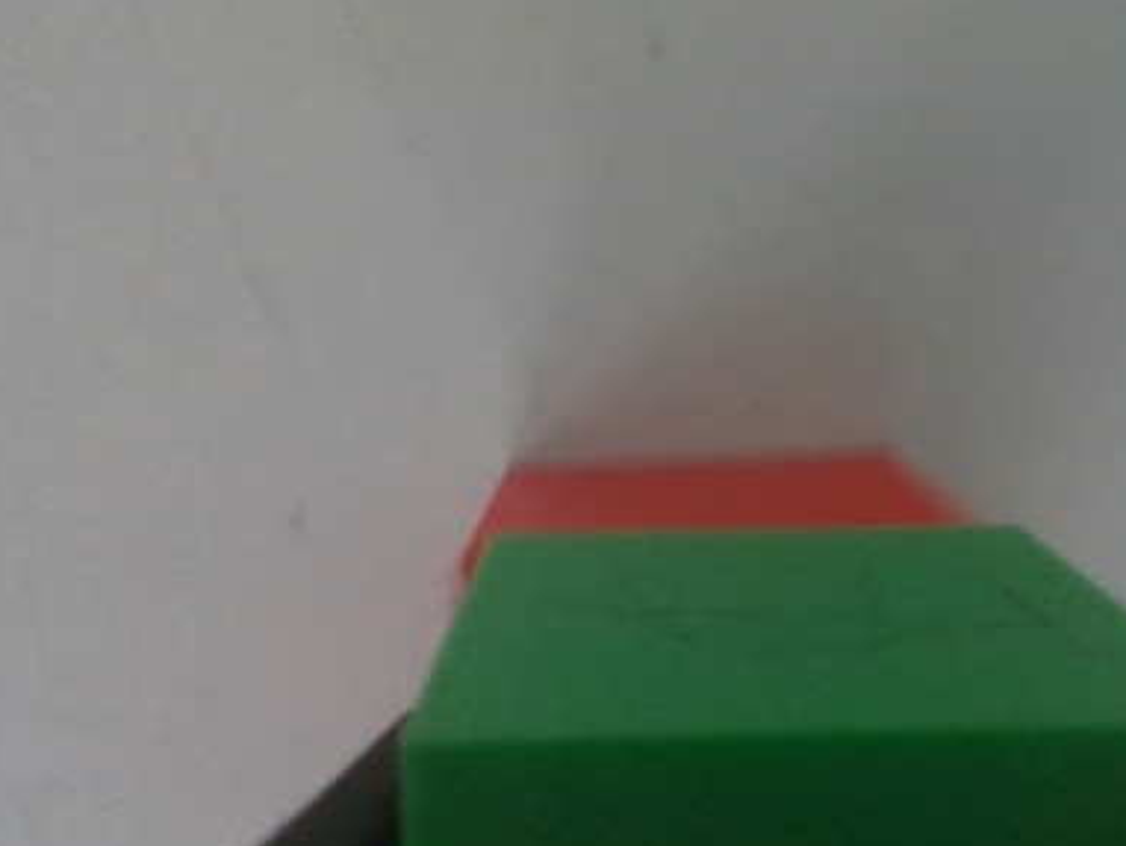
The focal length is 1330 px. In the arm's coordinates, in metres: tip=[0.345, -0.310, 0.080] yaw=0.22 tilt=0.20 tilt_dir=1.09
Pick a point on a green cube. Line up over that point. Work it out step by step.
Green cube: at (823, 732)
Spot straight below the gripper: (709, 600)
Offset right in the image ~ -0.002 m
Offset up in the image ~ 0.020 m (measured parallel to the ground, though from here the point appears below the landing spot)
Image right, in the arm's axes = (cos(yaw), sin(yaw)) = (cos(0.22), sin(0.22)) = (0.976, 0.218)
Image up, in the arm's axes = (-sin(yaw), cos(yaw)) = (-0.218, 0.976)
Move = offset right * image right + offset up * image up = -0.002 * (0.976, 0.218) + 0.020 * (-0.218, 0.976) = (-0.006, 0.019) m
Goal = tip + move = (0.345, -0.310) + (-0.006, 0.019) = (0.339, -0.291) m
Distance to move = sqrt((-0.006)**2 + 0.019**2) = 0.01992 m
Lined up before the move (within 0.02 m)? 0.01992 < 0.02, so yes
